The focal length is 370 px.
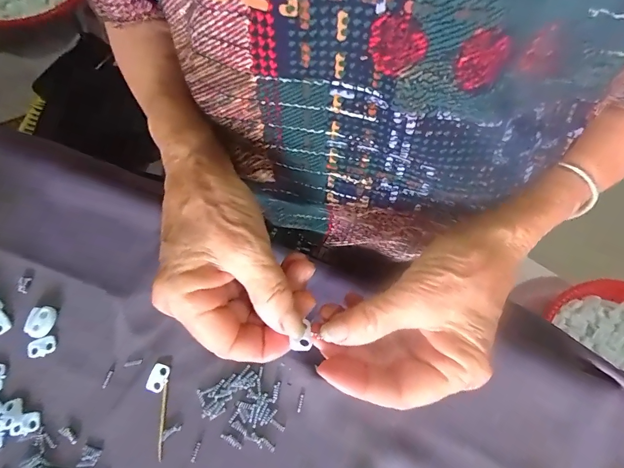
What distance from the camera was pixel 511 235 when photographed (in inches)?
7.95

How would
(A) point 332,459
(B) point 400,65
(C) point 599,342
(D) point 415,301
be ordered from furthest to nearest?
(C) point 599,342, (A) point 332,459, (D) point 415,301, (B) point 400,65

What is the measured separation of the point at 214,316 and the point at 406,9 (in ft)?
0.53

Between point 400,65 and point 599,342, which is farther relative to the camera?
point 599,342

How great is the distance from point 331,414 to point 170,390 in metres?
0.11

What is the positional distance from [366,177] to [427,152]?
4.5 cm

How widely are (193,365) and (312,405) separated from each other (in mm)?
89

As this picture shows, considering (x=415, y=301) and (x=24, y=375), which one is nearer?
(x=415, y=301)

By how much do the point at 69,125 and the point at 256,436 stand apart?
0.58 m

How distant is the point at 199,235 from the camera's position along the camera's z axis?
0.602 ft

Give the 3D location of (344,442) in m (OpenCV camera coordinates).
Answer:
(0.022, 0.142, 0.253)

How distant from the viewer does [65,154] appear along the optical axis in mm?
370

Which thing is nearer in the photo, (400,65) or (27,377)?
(400,65)

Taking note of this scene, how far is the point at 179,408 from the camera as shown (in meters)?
0.26

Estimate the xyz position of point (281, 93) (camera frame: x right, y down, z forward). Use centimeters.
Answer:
(-1.6, -7.4, 19.5)

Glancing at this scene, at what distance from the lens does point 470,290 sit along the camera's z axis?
0.19m

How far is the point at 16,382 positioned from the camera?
0.847 ft

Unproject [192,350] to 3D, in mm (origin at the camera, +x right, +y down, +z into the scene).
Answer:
(-87, 84, 268)

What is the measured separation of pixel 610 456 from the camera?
0.25 m

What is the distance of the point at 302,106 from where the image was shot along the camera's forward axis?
0.20 m

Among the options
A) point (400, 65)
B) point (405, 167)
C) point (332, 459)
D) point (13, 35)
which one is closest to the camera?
point (400, 65)

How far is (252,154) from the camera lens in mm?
246

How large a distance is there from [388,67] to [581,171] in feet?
0.51
